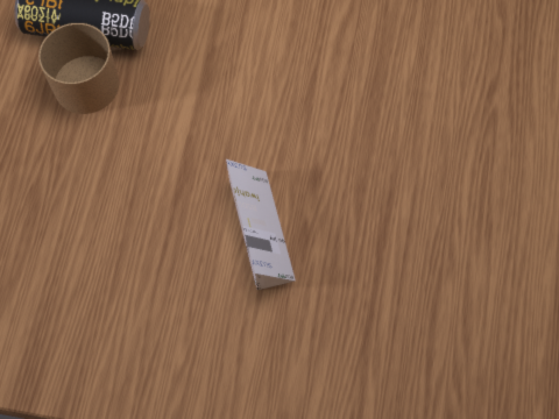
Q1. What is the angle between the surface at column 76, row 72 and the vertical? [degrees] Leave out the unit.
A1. 90

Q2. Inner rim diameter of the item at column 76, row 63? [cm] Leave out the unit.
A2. 7

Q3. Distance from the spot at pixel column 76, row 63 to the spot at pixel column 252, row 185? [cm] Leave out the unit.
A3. 25

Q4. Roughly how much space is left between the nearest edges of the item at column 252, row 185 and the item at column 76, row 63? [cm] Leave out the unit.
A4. 15

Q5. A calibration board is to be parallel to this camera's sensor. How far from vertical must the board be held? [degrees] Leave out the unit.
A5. 66

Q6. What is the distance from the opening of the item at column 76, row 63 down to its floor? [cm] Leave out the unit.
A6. 6

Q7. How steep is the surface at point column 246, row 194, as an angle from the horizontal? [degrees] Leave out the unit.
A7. 51

